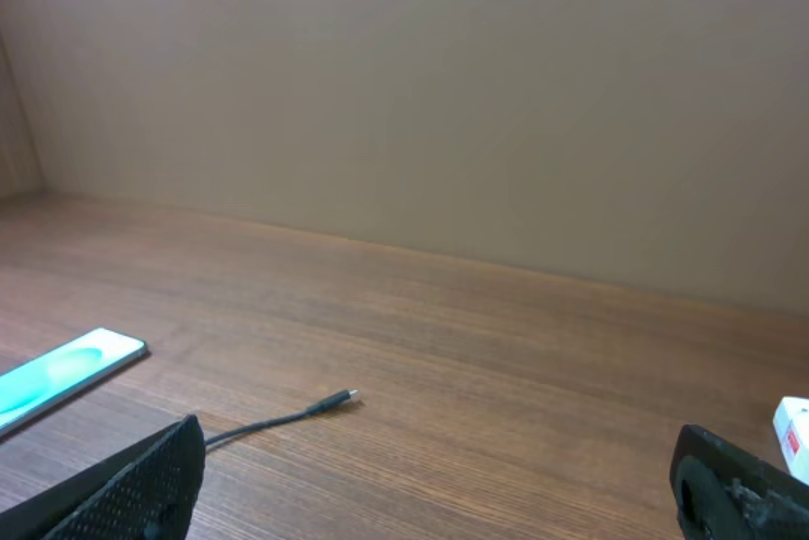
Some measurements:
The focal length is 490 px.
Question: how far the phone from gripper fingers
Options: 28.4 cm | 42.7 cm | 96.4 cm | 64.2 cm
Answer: 42.7 cm

